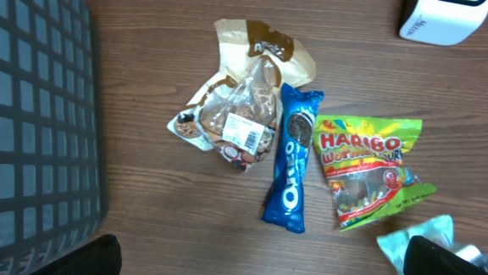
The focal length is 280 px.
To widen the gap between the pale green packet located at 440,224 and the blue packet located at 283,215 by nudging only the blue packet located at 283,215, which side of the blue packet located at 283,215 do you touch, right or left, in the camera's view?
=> right
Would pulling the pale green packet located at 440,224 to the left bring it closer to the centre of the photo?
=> yes
